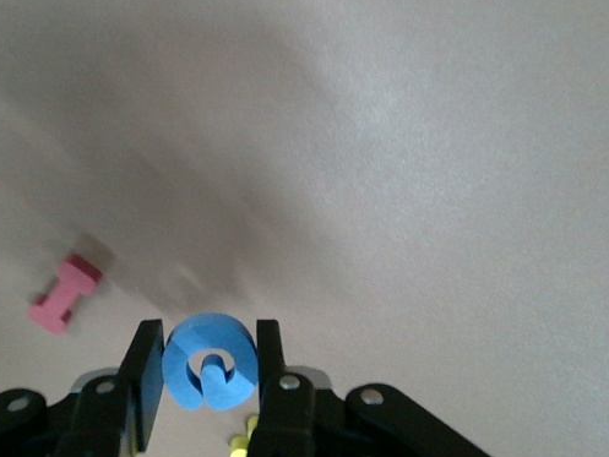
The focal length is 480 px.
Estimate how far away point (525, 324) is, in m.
0.19
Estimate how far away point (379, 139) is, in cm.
17.2
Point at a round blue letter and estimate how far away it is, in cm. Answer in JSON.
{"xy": [208, 363], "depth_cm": 14.8}
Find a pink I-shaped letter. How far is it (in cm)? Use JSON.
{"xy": [64, 294], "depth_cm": 18.3}
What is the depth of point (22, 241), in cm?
18.6
